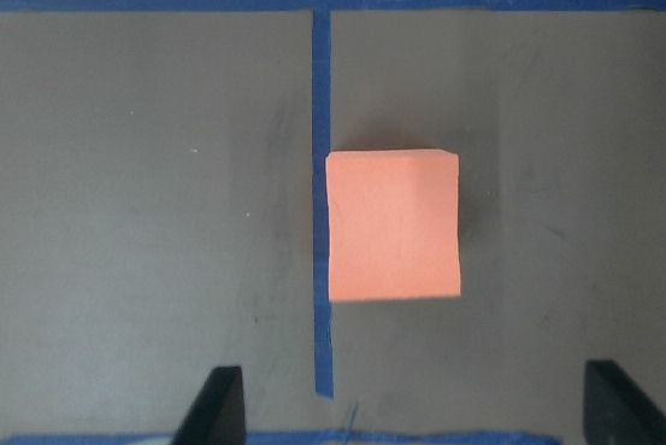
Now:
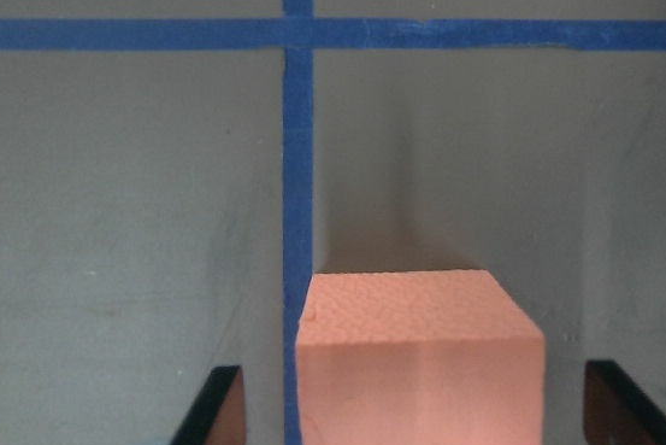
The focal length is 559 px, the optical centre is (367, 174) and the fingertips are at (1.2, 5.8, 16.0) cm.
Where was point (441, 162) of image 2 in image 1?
[409, 82]
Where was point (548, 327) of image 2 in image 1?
[478, 187]
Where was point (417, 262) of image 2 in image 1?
[396, 144]
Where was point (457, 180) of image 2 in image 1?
[419, 93]
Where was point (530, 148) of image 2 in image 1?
[464, 73]
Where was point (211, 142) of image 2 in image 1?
[267, 69]
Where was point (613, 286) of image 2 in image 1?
[518, 160]
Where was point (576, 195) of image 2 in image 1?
[493, 103]
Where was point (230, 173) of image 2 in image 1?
[279, 88]
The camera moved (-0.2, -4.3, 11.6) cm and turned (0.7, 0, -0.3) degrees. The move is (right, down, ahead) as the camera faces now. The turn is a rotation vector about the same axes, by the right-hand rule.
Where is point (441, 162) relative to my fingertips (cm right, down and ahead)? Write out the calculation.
Match in image 1: (409, 82)
Lens distortion: small
Without the rotation = (409, 82) rotated by (-0.7, 0, 0.3) degrees = (409, 89)
Parallax in y = 89 − 162 = -73 px
Pixels from centre = 89 − 174 = -85 px
Depth = (focal length × move down − pixels from centre × move ahead) ÷ parallax = (559 × (-4.3) − (-85) × 11.6) ÷ (-73) = (-2403.7 − (-986)) ÷ (-73) = -1417.7 ÷ (-73) = 19.4 cm
Right of the camera = (x − centre x) × depth ÷ focal length = (441 − 367) × 19.4 ÷ 559 = 2.6 cm
Down from the camera = (y − centre y) × depth ÷ focal length = (162 − 174) × 19.4 ÷ 559 = -0.4 cm
Offset = (right, down, depth) − fingertips = (2.6, -0.4, 19.4) − (1.2, 5.8, 16.0) = (1.4, -6.2, 3.4) cm
Is that point where the fingertips would close? no
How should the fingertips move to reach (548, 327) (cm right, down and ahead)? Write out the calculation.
Match in image 1: (478, 187)
Lens distortion: small
Without the rotation = (478, 187) rotated by (-0.7, 0, 0.3) degrees = (478, 194)
Parallax in y = 194 − 327 = -133 px
Pixels from centre = 194 − 174 = 20 px
Depth = (focal length × move down − pixels from centre × move ahead) ÷ parallax = (559 × (-4.3) − 20 × 11.6) ÷ (-133) = (-2403.7 − 232) ÷ (-133) = -2635.7 ÷ (-133) = 19.8 cm
Right of the camera = (x − centre x) × depth ÷ focal length = (548 − 367) × 19.8 ÷ 559 = 6.4 cm
Down from the camera = (y − centre y) × depth ÷ focal length = (327 − 174) × 19.8 ÷ 559 = 5.4 cm
Offset = (right, down, depth) − fingertips = (6.4, 5.4, 19.8) − (1.2, 5.8, 16.0) = (5.2, -0.4, 3.8) cm
Is that point where the fingertips would close? no
